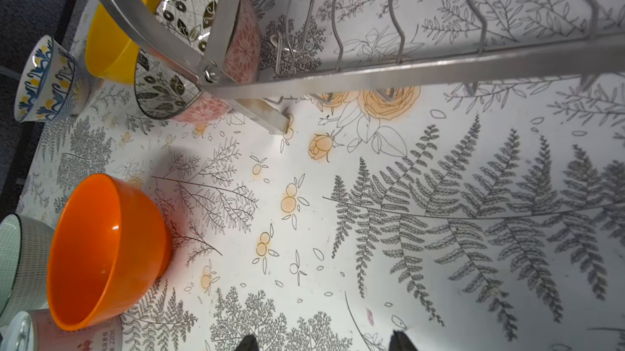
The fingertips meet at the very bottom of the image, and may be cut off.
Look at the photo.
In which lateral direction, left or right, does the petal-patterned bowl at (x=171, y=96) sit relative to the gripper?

Left

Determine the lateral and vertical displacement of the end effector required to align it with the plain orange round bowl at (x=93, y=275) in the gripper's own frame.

20.4 cm to the left, 8.6 cm down

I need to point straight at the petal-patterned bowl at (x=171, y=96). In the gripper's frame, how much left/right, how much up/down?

13.1 cm to the left, 4.8 cm up

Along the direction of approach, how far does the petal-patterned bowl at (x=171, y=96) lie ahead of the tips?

18.4 cm

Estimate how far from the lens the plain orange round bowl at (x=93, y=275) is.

24.8 cm

